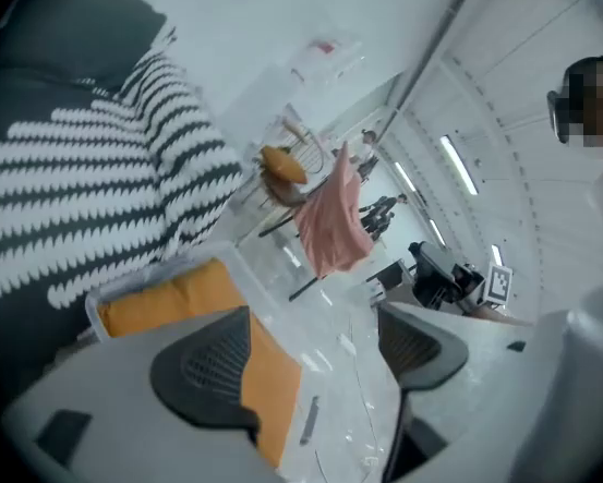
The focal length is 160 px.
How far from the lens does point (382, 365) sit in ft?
4.762

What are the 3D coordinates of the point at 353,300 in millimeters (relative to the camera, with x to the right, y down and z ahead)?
(645, 749, 1960)

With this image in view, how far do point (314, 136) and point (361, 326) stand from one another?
7.382 feet

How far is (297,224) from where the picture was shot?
3.633ft

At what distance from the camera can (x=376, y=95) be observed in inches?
81.38

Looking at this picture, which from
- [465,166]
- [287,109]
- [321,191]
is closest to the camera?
[287,109]

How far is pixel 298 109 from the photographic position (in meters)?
0.803

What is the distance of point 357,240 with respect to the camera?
0.889 m

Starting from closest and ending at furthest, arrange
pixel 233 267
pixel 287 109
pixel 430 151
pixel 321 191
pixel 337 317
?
pixel 233 267
pixel 287 109
pixel 321 191
pixel 337 317
pixel 430 151

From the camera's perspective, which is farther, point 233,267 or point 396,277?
point 396,277

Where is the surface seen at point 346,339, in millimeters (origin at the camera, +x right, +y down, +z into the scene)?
(366, 846, 1279)

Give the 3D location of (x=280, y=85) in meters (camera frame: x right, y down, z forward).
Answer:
(-0.130, -0.838, 0.671)

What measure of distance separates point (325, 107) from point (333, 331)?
85.04 inches

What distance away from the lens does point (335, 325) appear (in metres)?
1.312

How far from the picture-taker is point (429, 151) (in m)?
2.778

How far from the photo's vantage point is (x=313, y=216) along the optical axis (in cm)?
103.9

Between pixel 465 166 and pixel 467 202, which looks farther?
pixel 467 202

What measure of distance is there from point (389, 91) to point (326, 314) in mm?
3830

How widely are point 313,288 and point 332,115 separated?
6.488 ft

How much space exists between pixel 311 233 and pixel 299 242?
648 mm

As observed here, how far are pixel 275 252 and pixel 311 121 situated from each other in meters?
1.455

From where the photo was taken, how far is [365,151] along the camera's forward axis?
218.1 centimetres

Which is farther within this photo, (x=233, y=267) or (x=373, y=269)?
(x=373, y=269)
